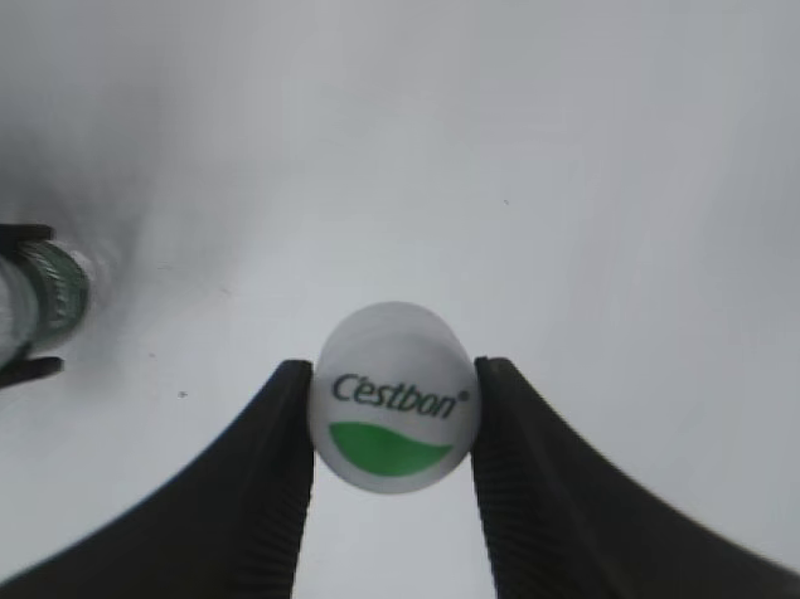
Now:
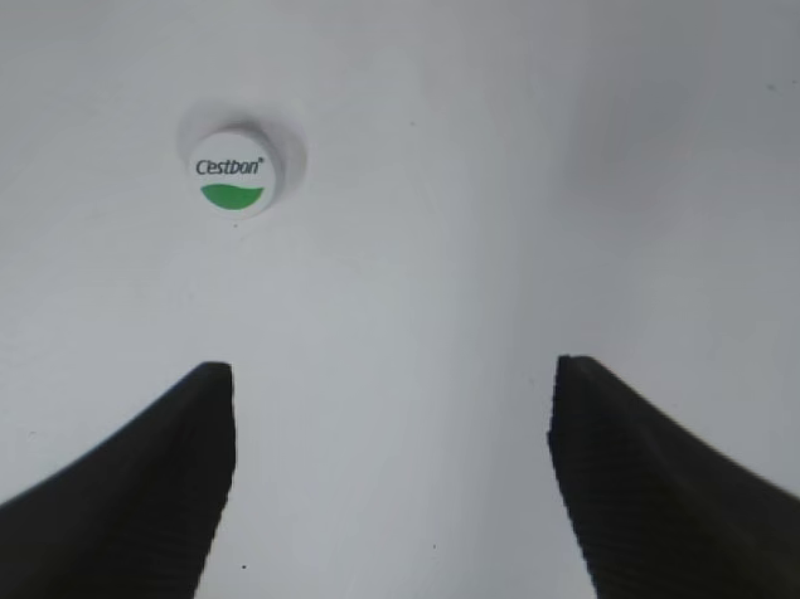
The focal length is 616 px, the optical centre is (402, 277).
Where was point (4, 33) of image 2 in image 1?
[325, 268]
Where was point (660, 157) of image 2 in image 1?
[722, 435]
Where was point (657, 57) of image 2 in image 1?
[731, 374]
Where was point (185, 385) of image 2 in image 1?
on the gripper
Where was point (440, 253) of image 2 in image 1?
hidden
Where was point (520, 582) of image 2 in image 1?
out of view
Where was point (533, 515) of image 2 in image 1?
out of view
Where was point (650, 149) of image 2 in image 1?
[717, 428]
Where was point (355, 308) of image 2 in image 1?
hidden
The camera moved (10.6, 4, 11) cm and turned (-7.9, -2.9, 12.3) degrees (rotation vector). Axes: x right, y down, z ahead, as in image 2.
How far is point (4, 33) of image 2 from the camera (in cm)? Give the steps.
In image 1: (325, 268)
Lens distortion: small
With the camera's turn undone = (325, 268) rotated by (7.9, 2.9, -12.3) degrees = (346, 197)
Parallax in x = 346 − 4 = 342 px
Pixels from centre = 346 − 402 = -56 px
Depth = (focal length × move right − pixels from centre × move ahead) / parallax = (616 × 10.6 − (-56) × 11) / 342 = (6529.6 − (-616)) / 342 = 7145.6 / 342 = 20.9 cm
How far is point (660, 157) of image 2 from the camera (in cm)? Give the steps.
In image 1: (722, 435)
Lens distortion: small
With the camera's turn undone = (722, 435) rotated by (7.9, 2.9, -12.3) degrees = (774, 276)
Parallax in y = 276 − 157 = 119 px
Pixels from centre = 276 − 277 = -1 px
Depth = (focal length × move down − pixels from centre × move ahead) / parallax = (616 × 4 − (-1) × 11) / 119 = (2464 − (-11)) / 119 = 2475 / 119 = 20.8 cm
